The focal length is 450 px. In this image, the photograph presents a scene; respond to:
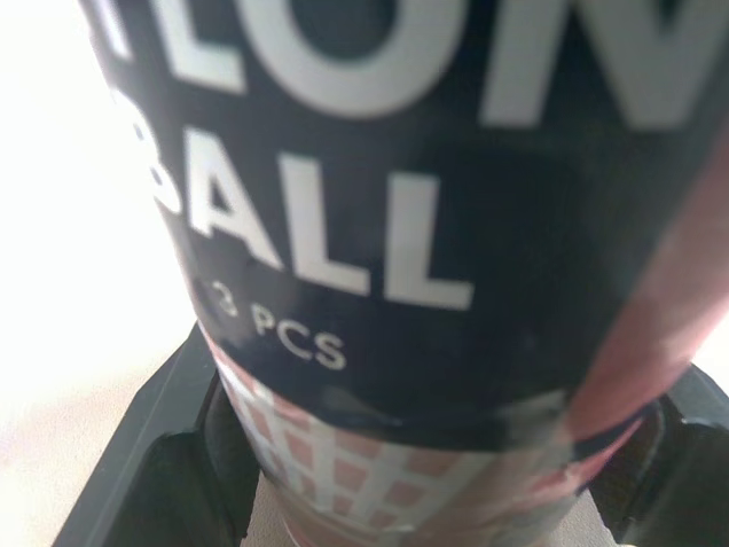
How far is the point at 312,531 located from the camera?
6.7cm

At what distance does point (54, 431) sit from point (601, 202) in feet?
0.38

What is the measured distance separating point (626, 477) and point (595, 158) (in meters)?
0.05

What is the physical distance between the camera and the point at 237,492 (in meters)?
0.07

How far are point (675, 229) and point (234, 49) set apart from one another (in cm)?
3.6

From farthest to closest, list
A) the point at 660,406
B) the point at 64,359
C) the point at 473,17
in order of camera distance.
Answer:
the point at 64,359 > the point at 660,406 > the point at 473,17

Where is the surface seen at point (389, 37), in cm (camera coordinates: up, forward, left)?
(1.5, 2.9, -0.2)

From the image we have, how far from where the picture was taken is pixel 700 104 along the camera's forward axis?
3.1 cm

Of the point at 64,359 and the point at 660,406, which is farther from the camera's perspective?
the point at 64,359

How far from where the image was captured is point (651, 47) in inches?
1.13

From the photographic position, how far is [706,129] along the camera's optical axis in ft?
0.10

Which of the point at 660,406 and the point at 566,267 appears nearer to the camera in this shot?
the point at 566,267

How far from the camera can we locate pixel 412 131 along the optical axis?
3.2 centimetres

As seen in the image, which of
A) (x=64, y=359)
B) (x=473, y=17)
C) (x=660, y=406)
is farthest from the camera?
(x=64, y=359)

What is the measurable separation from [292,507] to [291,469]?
13mm

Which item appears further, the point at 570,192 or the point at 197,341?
the point at 197,341

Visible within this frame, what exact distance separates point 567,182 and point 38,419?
0.392 feet

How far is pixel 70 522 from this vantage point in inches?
1.97

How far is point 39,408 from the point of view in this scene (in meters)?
0.10

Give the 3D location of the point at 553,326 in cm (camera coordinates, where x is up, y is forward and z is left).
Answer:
(-0.5, 3.9, -1.6)

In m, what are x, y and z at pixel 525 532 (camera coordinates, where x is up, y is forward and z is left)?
(-0.035, 0.060, -0.022)

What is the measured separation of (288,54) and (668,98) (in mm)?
26

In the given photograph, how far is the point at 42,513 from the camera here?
8.7 cm
